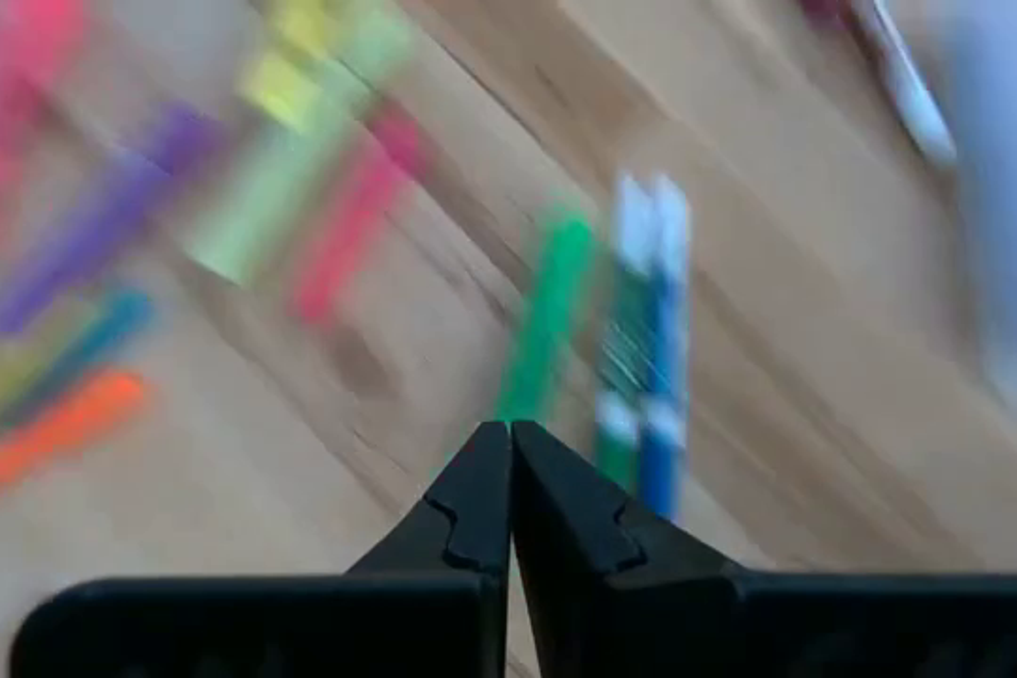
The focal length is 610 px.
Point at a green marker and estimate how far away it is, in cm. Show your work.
Pixel: (543, 338)
Opposite edges: (525, 312), (569, 325)
Apparent span = sqrt((569 - 525)^2 + (325 - 312)^2) = 46 px
Actual span ≈ 1.6 cm
Depth = focal length * actual span / apparent span = 610 * 1.6 / 46 = 21.2 cm
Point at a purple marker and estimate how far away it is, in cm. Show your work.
Pixel: (102, 225)
Opposite edges: (3, 334), (200, 114)
Apparent span = sqrt((200 - 3)^2 + (334 - 114)^2) = 295 px
Actual span ≈ 12.4 cm
Depth = focal length * actual span / apparent span = 610 * 12.4 / 295 = 25.6 cm
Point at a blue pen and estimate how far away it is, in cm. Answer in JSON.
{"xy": [663, 405], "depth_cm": 21.2}
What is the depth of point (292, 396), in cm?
23.7
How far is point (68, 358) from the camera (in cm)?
24.7
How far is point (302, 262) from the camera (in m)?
0.240
